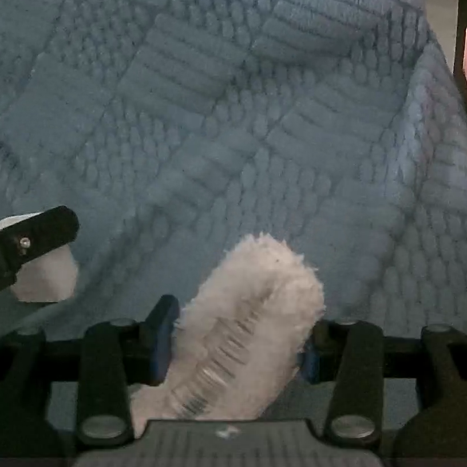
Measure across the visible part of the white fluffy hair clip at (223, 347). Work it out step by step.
True size ≈ 3.6 cm
Edges: (178, 320), (286, 384)
Size in pixels = sqrt((286 - 178)^2 + (384 - 320)^2) = 126 px
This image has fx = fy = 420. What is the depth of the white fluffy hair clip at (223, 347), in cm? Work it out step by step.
Depth = focal length * true size / size in pixels = 420 * 3.6 / 126 = 12.0 cm
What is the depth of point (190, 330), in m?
0.12
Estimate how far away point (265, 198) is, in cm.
21.0
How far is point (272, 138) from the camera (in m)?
0.23
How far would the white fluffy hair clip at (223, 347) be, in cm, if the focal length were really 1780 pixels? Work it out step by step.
Depth = focal length * true size / size in pixels = 1780 * 3.6 / 126 = 50.9 cm
